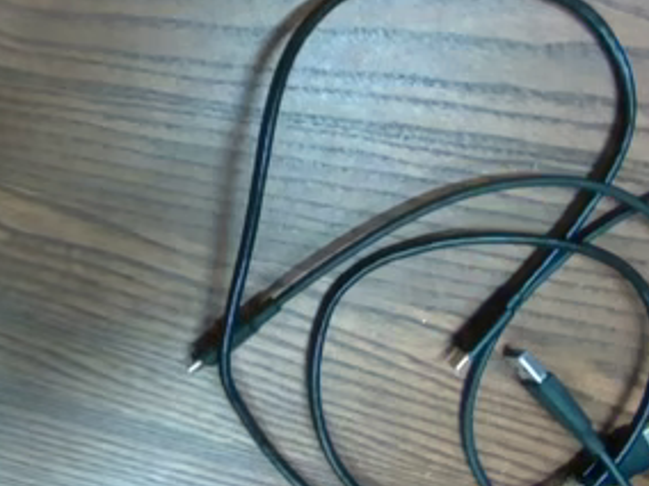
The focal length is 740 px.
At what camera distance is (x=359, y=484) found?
299 millimetres

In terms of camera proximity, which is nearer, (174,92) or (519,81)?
(174,92)

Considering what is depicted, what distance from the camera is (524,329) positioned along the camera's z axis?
30.1 cm

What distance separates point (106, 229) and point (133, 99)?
0.05 meters

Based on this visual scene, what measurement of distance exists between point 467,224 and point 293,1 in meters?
0.10

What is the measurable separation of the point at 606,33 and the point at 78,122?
18.5 cm

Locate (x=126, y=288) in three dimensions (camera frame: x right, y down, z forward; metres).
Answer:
(-0.072, 0.016, 0.262)

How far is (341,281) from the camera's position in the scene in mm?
279

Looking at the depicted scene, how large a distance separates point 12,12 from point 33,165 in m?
0.05

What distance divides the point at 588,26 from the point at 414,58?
0.06m

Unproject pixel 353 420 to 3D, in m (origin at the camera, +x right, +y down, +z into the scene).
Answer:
(0.010, 0.069, 0.293)

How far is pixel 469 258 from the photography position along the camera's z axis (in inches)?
11.43

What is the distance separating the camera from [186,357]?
27.2cm

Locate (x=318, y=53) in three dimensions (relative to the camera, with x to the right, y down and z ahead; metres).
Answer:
(-0.003, -0.065, 0.262)

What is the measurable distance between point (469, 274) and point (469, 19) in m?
0.09

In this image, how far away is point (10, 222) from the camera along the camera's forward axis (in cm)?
24.7

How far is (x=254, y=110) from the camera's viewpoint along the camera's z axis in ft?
0.86

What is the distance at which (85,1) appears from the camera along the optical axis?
240 millimetres

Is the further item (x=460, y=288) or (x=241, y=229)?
(x=460, y=288)

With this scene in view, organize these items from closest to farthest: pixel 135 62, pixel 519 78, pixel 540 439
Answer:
pixel 135 62 < pixel 519 78 < pixel 540 439

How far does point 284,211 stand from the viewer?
27.0 centimetres

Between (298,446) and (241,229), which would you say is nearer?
(241,229)

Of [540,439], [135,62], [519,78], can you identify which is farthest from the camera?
[540,439]
